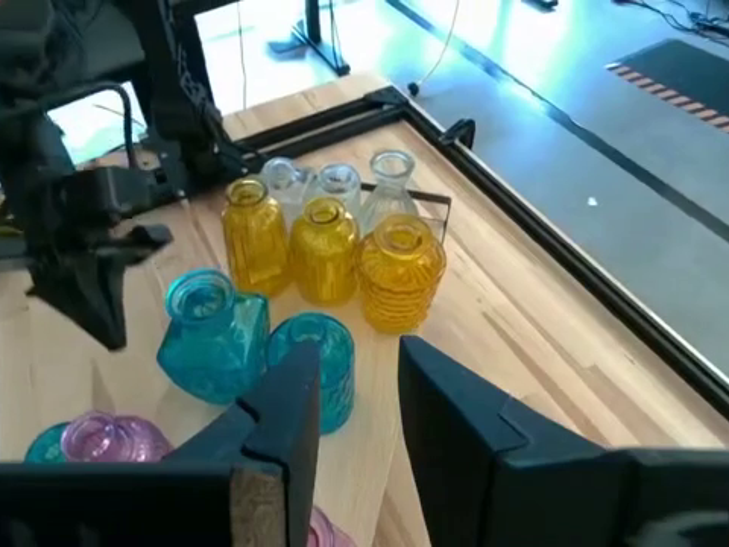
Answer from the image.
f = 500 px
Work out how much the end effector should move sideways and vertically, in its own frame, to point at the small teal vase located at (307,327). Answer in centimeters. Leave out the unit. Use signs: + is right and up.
-1.4, -9.7

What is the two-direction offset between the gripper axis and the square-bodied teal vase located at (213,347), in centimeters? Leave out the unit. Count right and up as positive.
-7.6, -10.5

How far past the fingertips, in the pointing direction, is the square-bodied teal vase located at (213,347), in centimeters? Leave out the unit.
19.4

